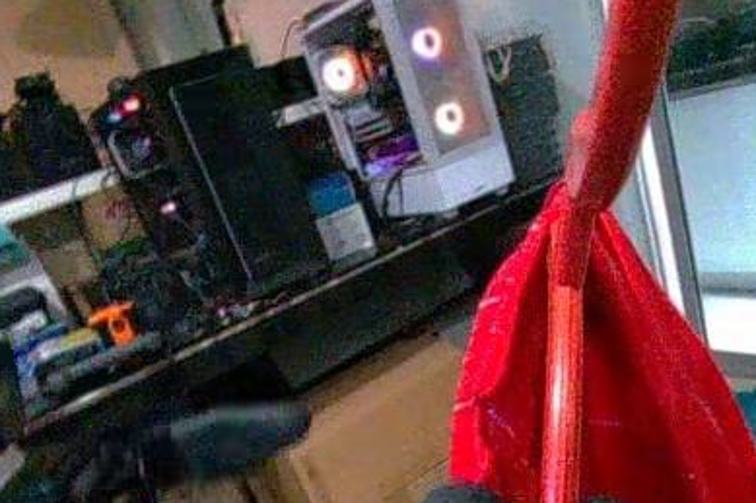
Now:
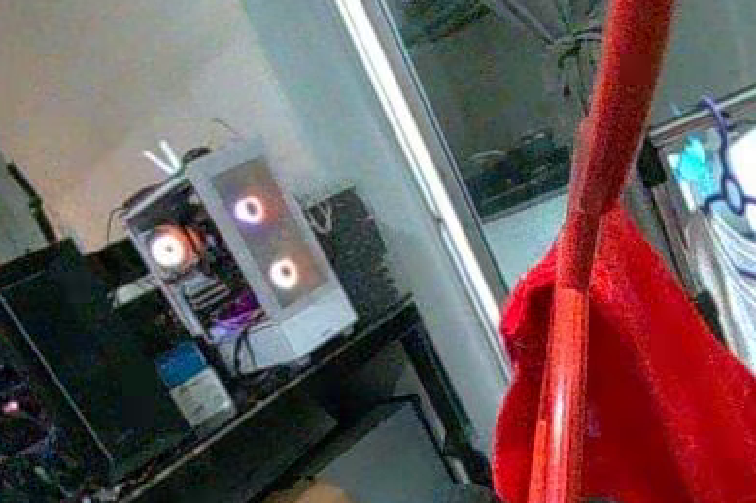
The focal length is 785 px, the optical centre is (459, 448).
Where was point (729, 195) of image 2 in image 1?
out of view
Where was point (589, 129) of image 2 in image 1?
on the gripper
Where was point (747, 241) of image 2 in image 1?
out of view
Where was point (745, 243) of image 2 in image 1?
out of view
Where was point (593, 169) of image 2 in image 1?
on the gripper
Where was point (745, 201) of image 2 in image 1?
out of view
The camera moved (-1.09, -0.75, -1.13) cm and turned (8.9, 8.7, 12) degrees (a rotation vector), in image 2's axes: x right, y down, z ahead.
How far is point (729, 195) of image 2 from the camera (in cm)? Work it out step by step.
Match in image 1: out of view, so can't triangulate
Depth by eye ~ 74.0 cm
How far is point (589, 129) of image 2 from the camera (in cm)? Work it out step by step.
Match in image 1: it moves with the camera, so can't triangulate
Depth by eye ~ 7.2 cm
